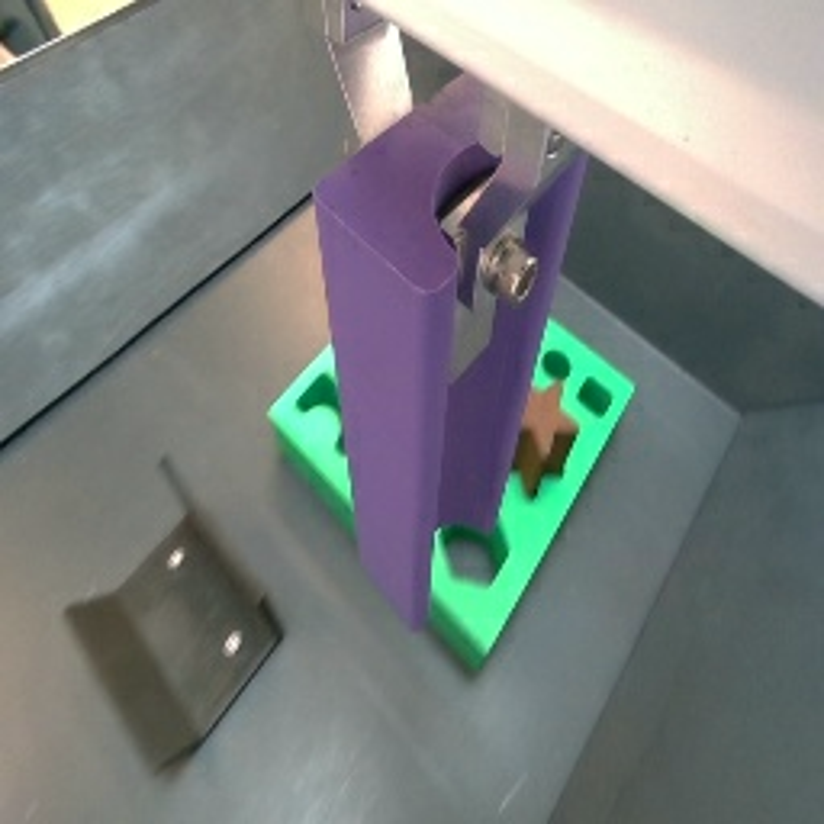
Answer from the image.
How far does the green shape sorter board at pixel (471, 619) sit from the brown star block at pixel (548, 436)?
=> 11.3 centimetres
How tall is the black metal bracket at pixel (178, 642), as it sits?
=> 4.8 centimetres
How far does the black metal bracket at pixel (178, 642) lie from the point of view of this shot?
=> 38.8 centimetres
